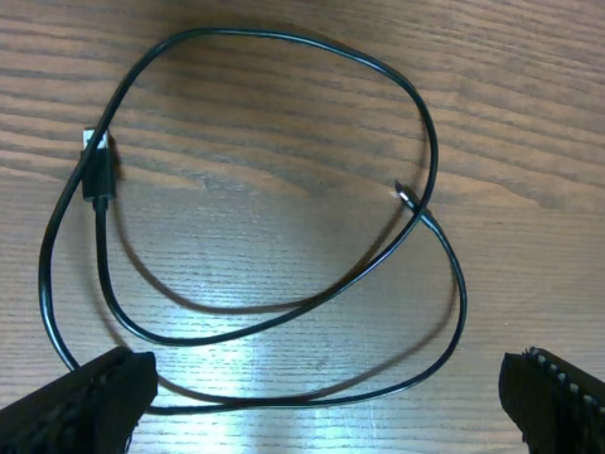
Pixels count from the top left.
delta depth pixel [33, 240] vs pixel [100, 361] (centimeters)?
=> 14.6 cm
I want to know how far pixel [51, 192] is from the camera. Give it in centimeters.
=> 23.3 cm
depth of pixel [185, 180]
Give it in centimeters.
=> 24.0 cm
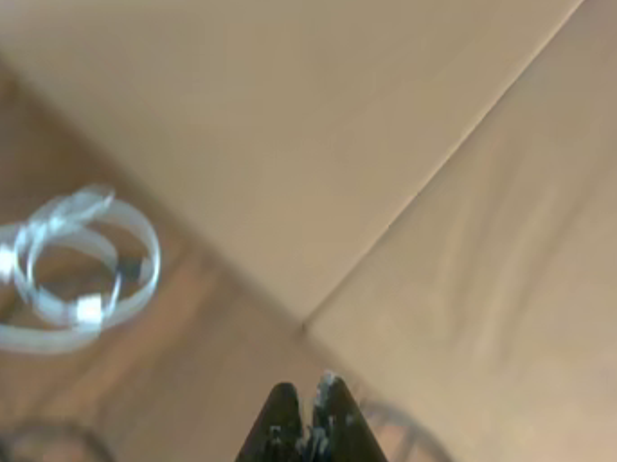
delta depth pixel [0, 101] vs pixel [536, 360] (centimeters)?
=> 18.1 cm
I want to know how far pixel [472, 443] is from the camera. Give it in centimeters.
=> 45.0 cm
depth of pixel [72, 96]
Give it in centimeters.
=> 49.9 cm
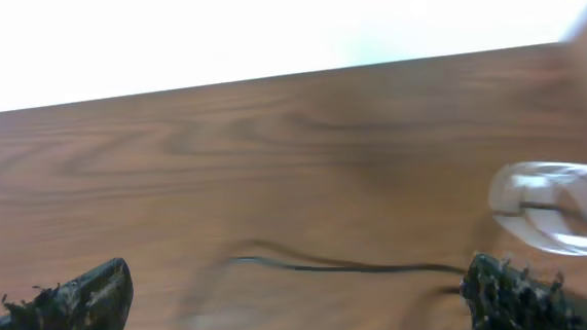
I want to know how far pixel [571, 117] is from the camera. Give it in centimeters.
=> 43.3 cm
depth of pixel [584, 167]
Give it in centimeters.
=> 40.2 cm
